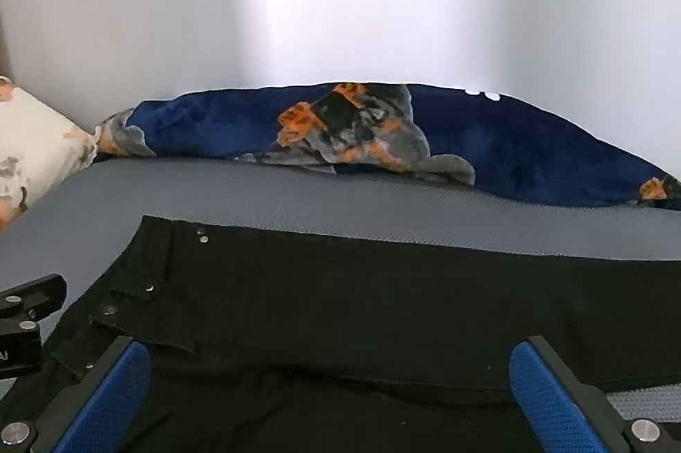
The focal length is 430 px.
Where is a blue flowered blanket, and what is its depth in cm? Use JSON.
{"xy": [504, 146], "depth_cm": 54.3}
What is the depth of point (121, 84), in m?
0.789
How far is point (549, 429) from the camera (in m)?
0.083
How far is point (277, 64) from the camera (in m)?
0.681
